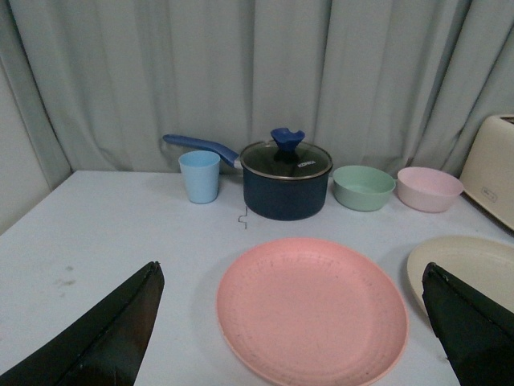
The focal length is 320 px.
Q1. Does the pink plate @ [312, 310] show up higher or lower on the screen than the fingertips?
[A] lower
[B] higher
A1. A

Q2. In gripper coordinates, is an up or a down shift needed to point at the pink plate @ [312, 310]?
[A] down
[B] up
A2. A

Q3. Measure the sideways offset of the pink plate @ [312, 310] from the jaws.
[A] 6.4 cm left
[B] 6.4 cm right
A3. B

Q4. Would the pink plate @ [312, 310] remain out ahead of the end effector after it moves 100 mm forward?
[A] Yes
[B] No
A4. A

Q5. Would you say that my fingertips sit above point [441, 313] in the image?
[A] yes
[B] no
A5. A

